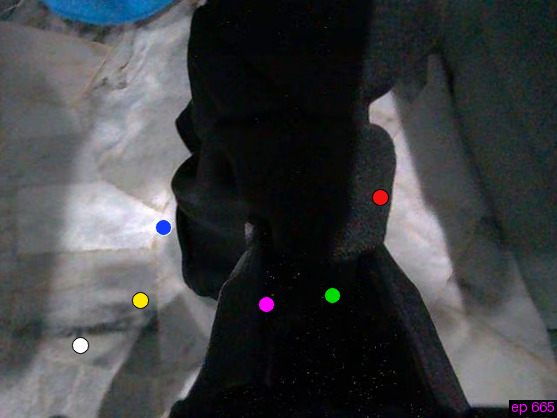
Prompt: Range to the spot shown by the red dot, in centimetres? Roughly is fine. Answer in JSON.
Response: {"value_cm": 7}

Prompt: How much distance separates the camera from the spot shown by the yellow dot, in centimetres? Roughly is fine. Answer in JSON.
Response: {"value_cm": 65}

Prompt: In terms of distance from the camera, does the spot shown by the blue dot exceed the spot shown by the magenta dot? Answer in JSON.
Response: {"value": true}

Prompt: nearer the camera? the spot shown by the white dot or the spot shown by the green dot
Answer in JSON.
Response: {"value": "spot shown by the green dot"}

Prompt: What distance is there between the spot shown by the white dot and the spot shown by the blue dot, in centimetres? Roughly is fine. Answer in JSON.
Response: {"value_cm": 25}

